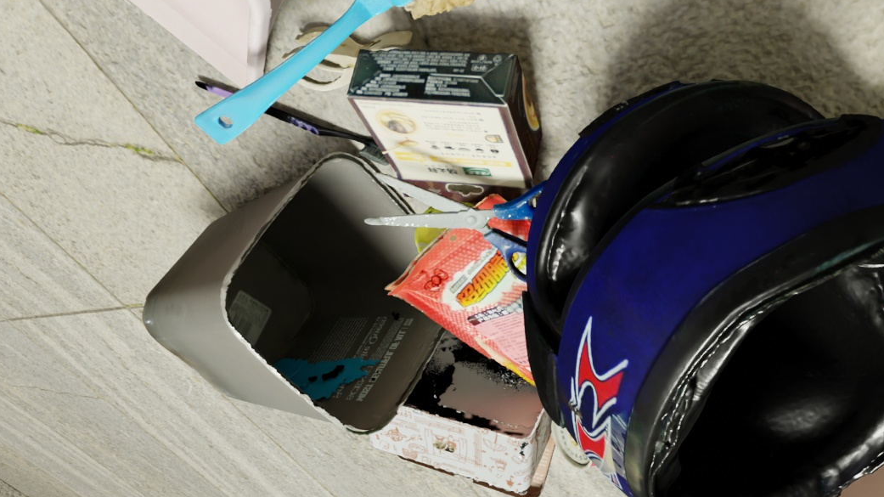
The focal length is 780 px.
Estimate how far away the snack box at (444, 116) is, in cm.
56.5
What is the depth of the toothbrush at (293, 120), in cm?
66.1
